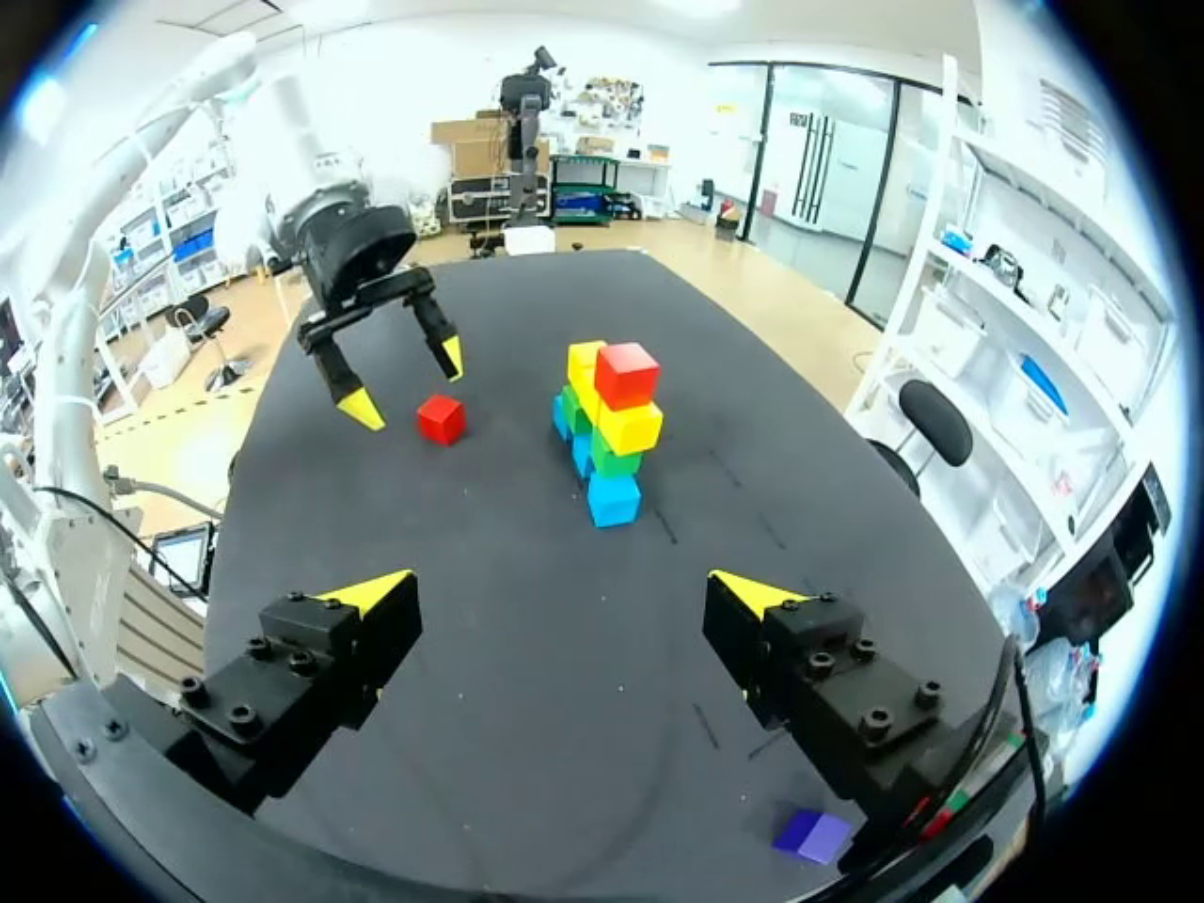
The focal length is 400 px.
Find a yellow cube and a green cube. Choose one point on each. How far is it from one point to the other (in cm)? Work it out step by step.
Yellow cube: pixel (629, 431), depth ≈ 25.0 cm
Green cube: pixel (612, 465), depth ≈ 27.6 cm
Offset across the image ≈ 2.5 cm
Depth offset = 27.6 − 25.0 = 2.6 cm
Distance = √(offset across the image² + depth offset²) = √(2.5² + 2.6²) = 3.6 cm
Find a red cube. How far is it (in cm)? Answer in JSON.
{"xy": [441, 414], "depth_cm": 32.9}
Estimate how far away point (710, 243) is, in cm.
356.4
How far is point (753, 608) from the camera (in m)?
0.080
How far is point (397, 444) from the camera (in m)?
0.338
